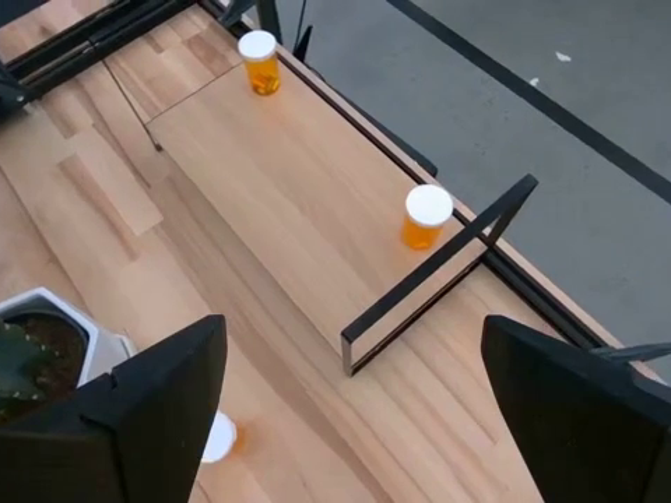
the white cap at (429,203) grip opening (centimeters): 4.4
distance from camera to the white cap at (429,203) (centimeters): 43.7
